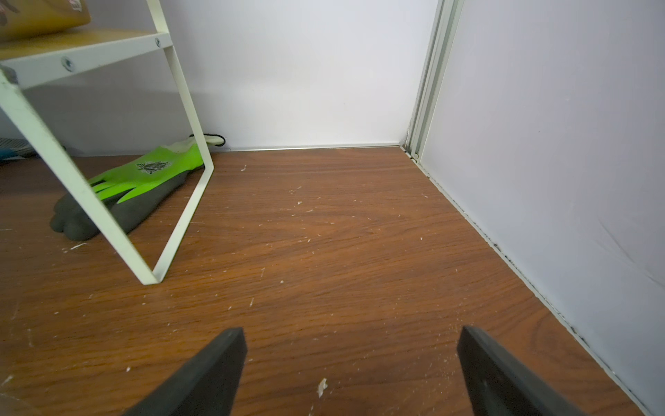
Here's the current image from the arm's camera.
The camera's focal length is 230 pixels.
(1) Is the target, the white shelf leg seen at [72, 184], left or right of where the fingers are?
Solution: left
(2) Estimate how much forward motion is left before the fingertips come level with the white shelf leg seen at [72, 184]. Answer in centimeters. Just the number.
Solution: 8.0
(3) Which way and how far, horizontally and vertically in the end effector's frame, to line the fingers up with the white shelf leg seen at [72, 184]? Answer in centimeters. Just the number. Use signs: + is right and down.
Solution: (-18.1, -3.3)
